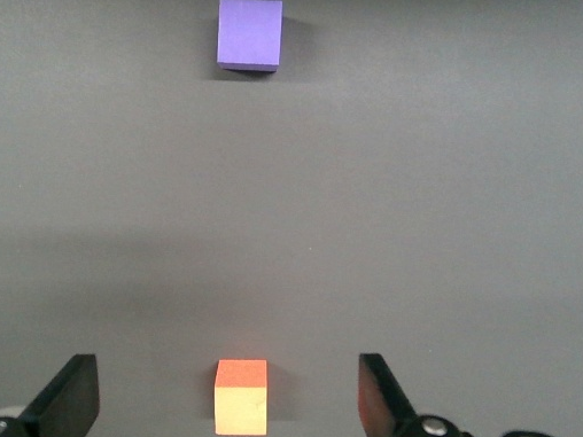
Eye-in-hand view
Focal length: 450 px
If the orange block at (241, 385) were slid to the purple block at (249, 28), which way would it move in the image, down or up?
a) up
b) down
a
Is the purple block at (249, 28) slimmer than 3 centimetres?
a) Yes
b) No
b
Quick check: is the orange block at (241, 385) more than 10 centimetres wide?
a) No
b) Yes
a
